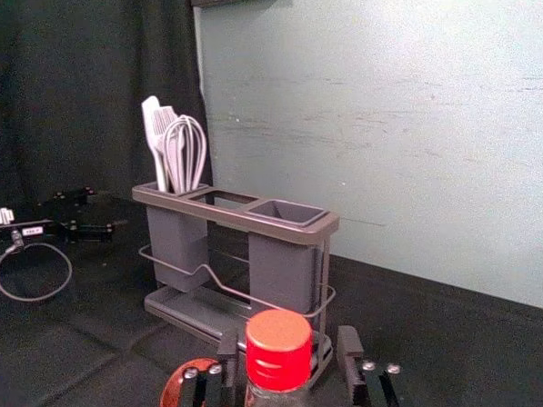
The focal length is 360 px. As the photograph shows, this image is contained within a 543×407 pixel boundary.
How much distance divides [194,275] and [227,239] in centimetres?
26.9

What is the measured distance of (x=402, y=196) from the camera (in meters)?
0.816

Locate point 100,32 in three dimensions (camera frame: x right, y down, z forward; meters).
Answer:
(-0.397, -0.399, 0.823)

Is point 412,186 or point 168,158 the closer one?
point 168,158

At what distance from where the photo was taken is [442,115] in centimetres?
72.8

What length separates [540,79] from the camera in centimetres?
63.2

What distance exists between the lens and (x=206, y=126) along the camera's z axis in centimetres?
105.5

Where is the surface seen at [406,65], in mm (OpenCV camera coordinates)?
(274, -281, 737)

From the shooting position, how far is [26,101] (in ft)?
2.526

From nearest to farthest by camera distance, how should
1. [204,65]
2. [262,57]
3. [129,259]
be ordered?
[129,259], [262,57], [204,65]

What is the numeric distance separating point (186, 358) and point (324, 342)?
14.5 cm

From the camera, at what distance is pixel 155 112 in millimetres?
390

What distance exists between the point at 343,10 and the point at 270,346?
2.617 ft

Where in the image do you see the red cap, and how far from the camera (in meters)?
[278, 350], 0.144 meters

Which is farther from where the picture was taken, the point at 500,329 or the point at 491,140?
the point at 491,140

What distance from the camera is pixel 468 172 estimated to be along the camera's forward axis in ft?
2.399

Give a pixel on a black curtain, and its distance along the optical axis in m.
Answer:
(84, 92), 0.844 m

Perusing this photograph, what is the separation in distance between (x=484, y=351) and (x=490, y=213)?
0.426 meters

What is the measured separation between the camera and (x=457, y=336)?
0.411m
